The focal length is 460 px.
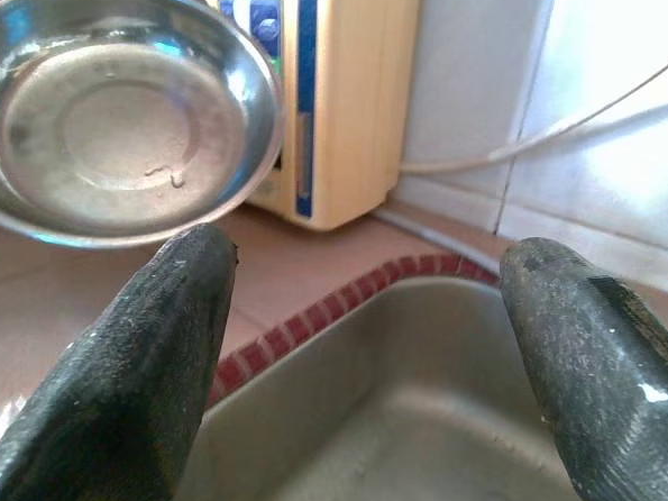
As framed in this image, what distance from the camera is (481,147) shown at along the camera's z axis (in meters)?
0.44

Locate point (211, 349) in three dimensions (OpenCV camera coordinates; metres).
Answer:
(-0.022, 0.018, 0.080)

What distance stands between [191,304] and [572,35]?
1.345ft

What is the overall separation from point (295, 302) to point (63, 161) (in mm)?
180

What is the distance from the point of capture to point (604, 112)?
36.2 cm

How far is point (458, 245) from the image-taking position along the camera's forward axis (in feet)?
1.35

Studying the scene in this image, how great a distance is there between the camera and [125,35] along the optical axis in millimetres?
309

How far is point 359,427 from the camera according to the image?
0.41 meters

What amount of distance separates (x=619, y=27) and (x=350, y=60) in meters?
0.21

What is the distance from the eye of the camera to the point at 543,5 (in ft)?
1.21

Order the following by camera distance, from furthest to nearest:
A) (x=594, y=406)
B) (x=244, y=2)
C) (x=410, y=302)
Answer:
(x=410, y=302) > (x=244, y=2) > (x=594, y=406)

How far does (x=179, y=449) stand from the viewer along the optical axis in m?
0.07

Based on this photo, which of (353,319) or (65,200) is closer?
(65,200)

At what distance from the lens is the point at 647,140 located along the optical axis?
351mm

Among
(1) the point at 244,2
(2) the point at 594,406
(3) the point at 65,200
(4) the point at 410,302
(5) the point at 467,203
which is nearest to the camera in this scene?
(2) the point at 594,406

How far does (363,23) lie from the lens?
13.27 inches

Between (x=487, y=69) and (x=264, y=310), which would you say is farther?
(x=487, y=69)

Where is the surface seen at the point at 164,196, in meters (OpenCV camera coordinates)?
(-0.118, -0.038, 0.309)

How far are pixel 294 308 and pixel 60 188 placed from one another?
0.17 m

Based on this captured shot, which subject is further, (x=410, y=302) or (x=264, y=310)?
(x=410, y=302)

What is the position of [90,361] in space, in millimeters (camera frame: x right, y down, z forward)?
(-31, 14, 58)

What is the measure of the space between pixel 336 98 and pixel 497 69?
0.17 metres

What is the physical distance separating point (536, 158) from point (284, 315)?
0.900ft
